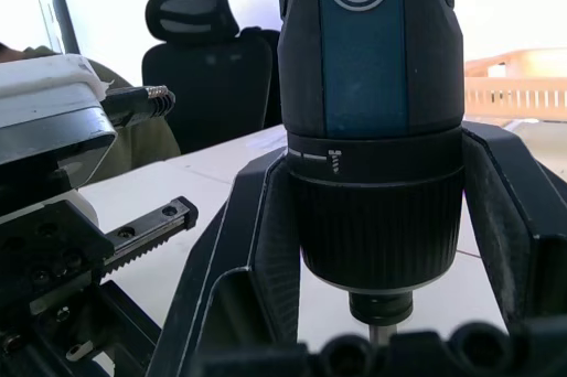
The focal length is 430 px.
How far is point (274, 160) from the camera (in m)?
0.088
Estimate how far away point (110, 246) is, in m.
0.137
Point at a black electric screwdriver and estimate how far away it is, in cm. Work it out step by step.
Pixel: (370, 52)
Opposite edges: (282, 106), (463, 98)
Apparent span = sqrt((463 - 282)^2 + (106 - 98)^2) = 181 px
Actual span ≈ 3.5 cm
Depth = focal length * actual span / apparent span = 430 * 3.5 / 181 = 8.3 cm
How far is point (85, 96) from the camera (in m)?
0.113
